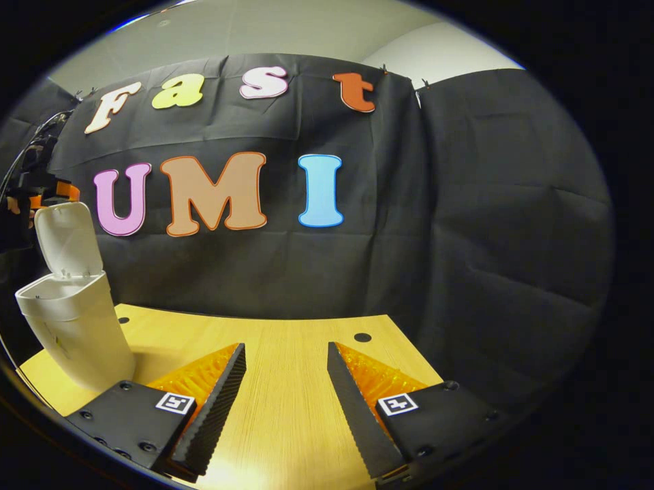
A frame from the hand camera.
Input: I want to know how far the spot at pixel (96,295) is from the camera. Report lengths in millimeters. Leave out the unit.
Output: 228
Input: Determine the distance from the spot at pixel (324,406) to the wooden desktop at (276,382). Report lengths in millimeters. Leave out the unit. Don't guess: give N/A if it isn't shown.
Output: 133
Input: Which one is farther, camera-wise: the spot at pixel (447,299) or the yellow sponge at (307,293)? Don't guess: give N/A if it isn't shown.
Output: N/A
